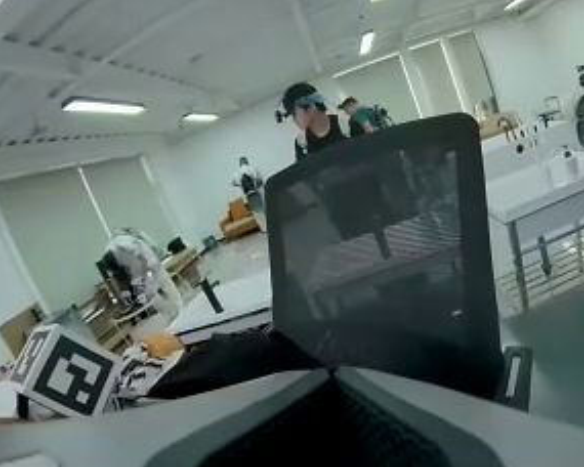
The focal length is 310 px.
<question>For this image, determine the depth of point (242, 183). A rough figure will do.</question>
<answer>580 cm, roughly.</answer>
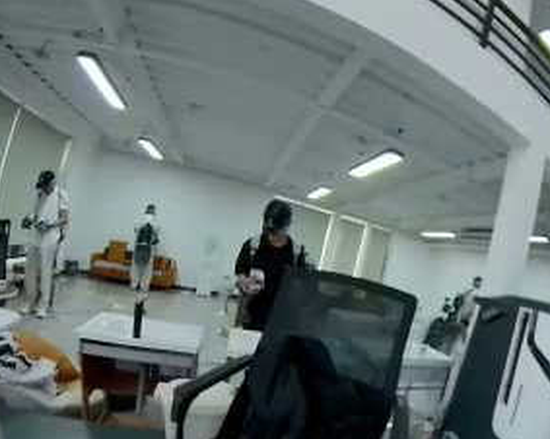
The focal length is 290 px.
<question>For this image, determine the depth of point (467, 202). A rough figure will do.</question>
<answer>426 cm, roughly.</answer>
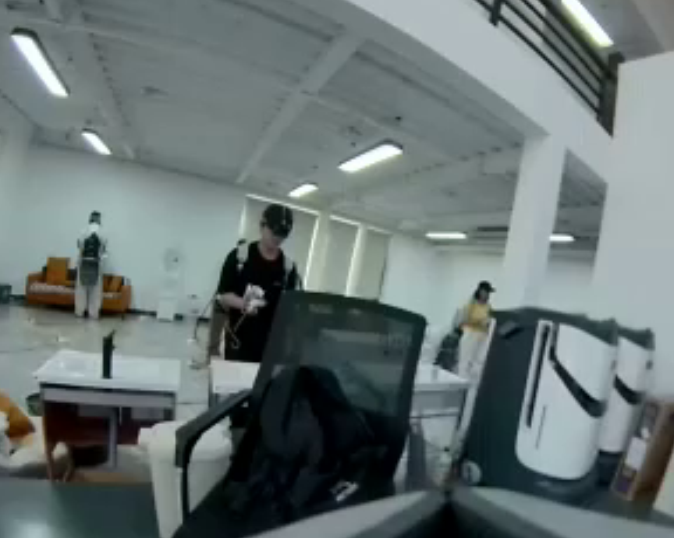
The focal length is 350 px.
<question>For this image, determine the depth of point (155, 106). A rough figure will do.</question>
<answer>396 cm, roughly.</answer>
